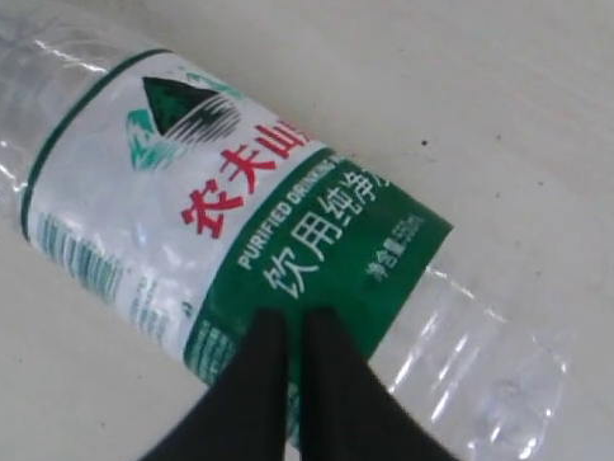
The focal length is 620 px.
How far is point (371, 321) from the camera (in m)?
0.119
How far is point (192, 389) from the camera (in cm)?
21.0
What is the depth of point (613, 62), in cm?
17.3
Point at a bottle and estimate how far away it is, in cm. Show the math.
Position in the image: (193, 208)
Edge pixels: (151, 336), (281, 120)
Apparent size = √((281 - 151)² + (336 - 120)²) = 252 px
True size ≈ 5.6 cm
Depth = focal length × true size / apparent size = 620 × 5.6 / 252 = 13.8 cm
